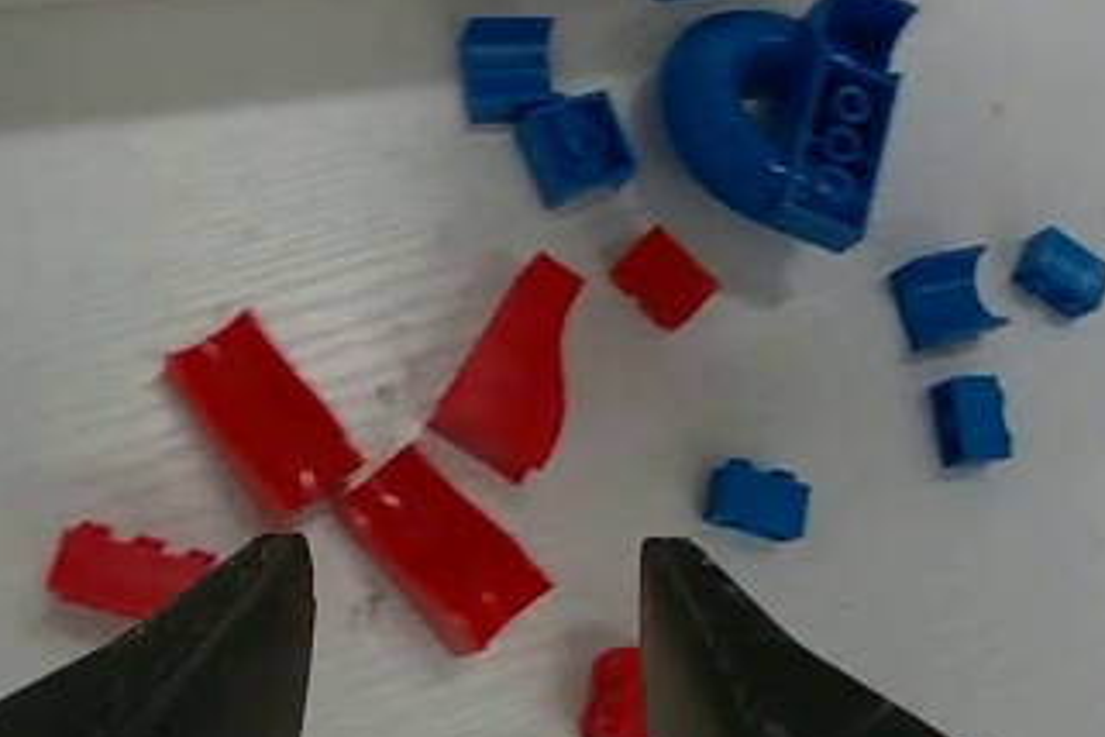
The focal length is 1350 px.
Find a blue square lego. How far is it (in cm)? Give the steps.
Location: (969, 401)
Edge pixels: (962, 376), (978, 464)
Apparent size = √((978 − 962)² + (464 − 376)²) = 89 px
Physical size ≈ 1.6 cm
Depth = focal length × physical size / apparent size = 1350 × 1.6 / 89 = 24.3 cm
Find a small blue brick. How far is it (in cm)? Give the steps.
Location: (573, 142)
Edge pixels: (528, 168), (620, 131)
Apparent size = √((620 − 528)² + (168 − 131)²) = 99 px
Physical size ≈ 1.8 cm
Depth = focal length × physical size / apparent size = 1350 × 1.8 / 99 = 24.5 cm
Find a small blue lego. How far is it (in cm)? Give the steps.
Location: (755, 501)
Edge pixels: (707, 485), (807, 513)
Apparent size = √((807 − 707)² + (513 − 485)²) = 104 px
Physical size ≈ 1.8 cm
Depth = focal length × physical size / apparent size = 1350 × 1.8 / 104 = 23.4 cm
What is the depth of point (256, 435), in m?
0.205
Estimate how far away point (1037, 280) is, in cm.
25.7
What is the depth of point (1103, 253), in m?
0.267
